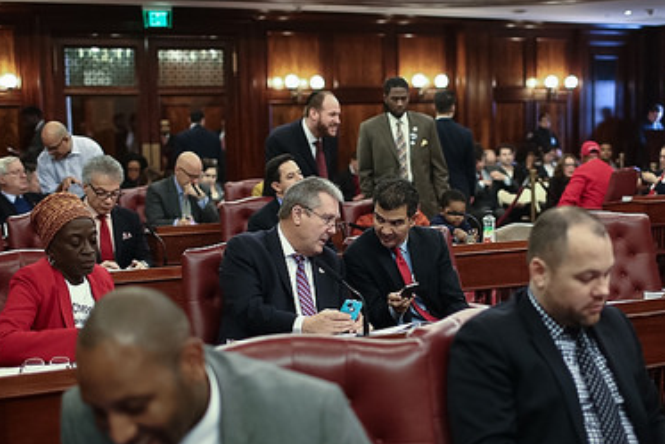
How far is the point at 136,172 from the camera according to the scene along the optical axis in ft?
39.7

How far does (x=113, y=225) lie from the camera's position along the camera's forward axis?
6.17 meters

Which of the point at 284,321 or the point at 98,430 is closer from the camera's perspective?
the point at 98,430

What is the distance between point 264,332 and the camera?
4.04m

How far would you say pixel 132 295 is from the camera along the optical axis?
166 centimetres

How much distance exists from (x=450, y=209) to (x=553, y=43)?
954 cm

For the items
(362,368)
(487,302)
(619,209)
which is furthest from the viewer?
(619,209)

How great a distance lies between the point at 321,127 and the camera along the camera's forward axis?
285 inches

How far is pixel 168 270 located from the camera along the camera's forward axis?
5479 mm

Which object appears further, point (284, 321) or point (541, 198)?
point (541, 198)

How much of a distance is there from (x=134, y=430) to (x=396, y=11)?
12602 millimetres

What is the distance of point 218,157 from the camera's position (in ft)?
41.4

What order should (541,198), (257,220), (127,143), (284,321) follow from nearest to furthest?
(284,321) → (257,220) → (541,198) → (127,143)

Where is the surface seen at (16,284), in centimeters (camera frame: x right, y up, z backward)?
(-106, -21, -378)

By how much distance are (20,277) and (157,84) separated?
10.2 meters

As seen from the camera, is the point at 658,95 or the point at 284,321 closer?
the point at 284,321

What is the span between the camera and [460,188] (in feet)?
27.0

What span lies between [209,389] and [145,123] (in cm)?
1227

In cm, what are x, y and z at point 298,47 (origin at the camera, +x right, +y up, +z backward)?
(-43, 224, -1432)

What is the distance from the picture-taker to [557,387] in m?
2.58

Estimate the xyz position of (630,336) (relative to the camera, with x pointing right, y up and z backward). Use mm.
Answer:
(759, -290, -2766)

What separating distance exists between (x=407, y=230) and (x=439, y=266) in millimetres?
217

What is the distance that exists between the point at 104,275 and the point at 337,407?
2.38 m
